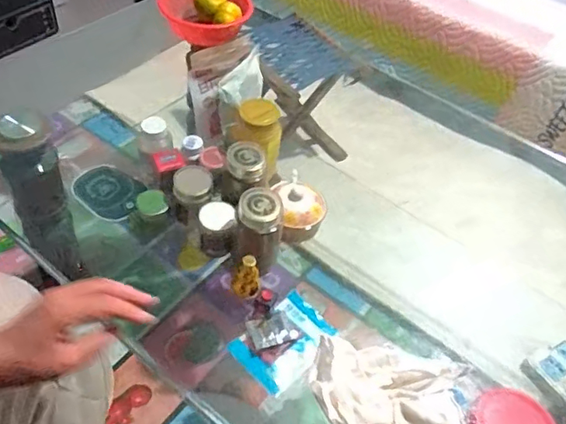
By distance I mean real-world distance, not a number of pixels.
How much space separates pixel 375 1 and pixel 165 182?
90.0 cm

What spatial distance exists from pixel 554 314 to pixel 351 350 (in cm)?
94.8

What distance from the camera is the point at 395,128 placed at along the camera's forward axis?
1588mm

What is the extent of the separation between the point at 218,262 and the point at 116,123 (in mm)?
579

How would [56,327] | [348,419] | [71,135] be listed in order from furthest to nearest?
[71,135]
[348,419]
[56,327]

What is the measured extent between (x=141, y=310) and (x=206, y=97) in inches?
23.71

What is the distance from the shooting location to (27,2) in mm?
1486

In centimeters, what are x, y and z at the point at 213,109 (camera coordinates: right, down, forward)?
(-13.9, -20.2, 102.5)

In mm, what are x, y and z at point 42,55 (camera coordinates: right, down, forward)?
(-741, -482, 1560)

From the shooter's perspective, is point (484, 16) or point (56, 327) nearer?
point (56, 327)

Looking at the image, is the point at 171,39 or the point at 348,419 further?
the point at 171,39

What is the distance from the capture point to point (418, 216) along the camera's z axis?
4.370 feet

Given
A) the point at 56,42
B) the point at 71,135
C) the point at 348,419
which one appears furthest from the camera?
the point at 56,42

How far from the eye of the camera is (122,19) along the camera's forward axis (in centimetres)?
153.6

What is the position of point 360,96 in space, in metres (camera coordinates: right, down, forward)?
(0.235, -0.354, 1.621)

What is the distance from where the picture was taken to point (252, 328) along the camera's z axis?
81.5 centimetres

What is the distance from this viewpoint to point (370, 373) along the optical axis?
576mm

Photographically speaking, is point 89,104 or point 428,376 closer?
point 428,376

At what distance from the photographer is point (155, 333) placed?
3.473ft

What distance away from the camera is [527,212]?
146.1cm

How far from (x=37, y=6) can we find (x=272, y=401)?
1315 millimetres

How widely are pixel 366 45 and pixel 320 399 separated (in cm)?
125.4

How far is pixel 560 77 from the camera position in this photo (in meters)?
1.290
